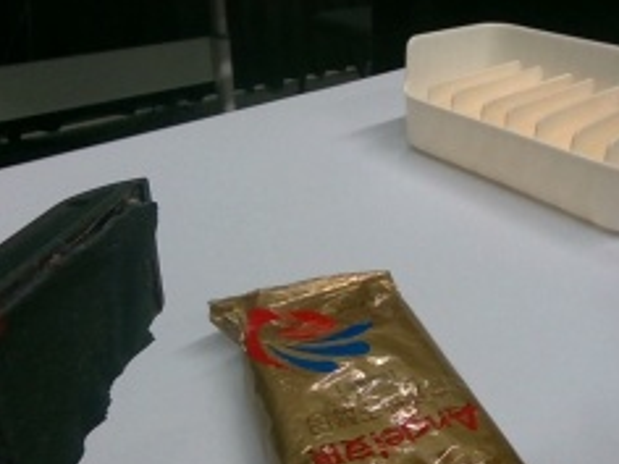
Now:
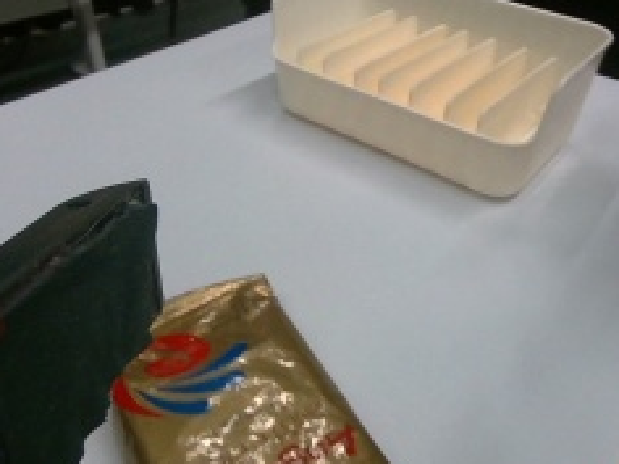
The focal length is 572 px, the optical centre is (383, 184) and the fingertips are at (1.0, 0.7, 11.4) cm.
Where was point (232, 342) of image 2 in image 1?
[357, 320]
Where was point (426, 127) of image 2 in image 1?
[551, 157]
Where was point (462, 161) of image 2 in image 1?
[587, 193]
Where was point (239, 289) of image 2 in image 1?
[365, 281]
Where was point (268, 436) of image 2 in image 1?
[391, 400]
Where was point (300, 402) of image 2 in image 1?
[421, 376]
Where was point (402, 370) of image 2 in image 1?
[523, 373]
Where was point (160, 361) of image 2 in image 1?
[290, 327]
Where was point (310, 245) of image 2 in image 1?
[432, 257]
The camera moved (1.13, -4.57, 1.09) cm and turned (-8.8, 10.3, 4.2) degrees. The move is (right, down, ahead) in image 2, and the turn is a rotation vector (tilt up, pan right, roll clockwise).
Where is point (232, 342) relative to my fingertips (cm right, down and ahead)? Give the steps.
Match in image 1: (357, 320)
Lens distortion: small
With the camera's turn undone = (357, 320) rotated by (8.8, -10.3, -4.2) degrees = (261, 237)
Disparity in y = 237 - 342 = -105 px
Pixels from centre = 237 - 184 = 53 px
Depth = (focal length · move down - pixels from centre · move ahead) / disparity = (572 · (-4.57) - 53 · 1.09) / (-105) = (-2614.04 - 57.77) / (-105) = -2671.81 / (-105) = 25.4 cm
Right of the camera = (x - centre x) · depth / focal length = (232 - 383) · 25.4 / 572 = -6.7 cm
Down from the camera = (y - centre y) · depth / focal length = (342 - 184) · 25.4 / 572 = 7.0 cm
Offset = (right, down, depth) - fingertips = (-6.7, 7.0, 25.4) - (1.0, 0.7, 11.4) = (-7.7, 6.3, 14.0) cm
Is that point where the fingertips would close? no
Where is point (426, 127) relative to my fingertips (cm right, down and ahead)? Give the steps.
Match in image 1: (551, 157)
Lens distortion: small
With the camera's turn undone = (551, 157) rotated by (8.8, -10.3, -4.2) degrees = (440, 62)
Disparity in y = 62 - 127 = -65 px
Pixels from centre = 62 - 184 = -122 px
Depth = (focal length · move down - pixels from centre · move ahead) / disparity = (572 · (-4.57) - (-122) · 1.09) / (-65) = (-2614.04 - (-132.98)) / (-65) = -2481.06 / (-65) = 38.2 cm
Right of the camera = (x - centre x) · depth / focal length = (426 - 383) · 38.2 / 572 = 2.9 cm
Down from the camera = (y - centre y) · depth / focal length = (127 - 184) · 38.2 / 572 = -3.8 cm
Offset = (right, down, depth) - fingertips = (2.9, -3.8, 38.2) - (1.0, 0.7, 11.4) = (1.9, -4.5, 26.8) cm
Is that point where the fingertips would close? no
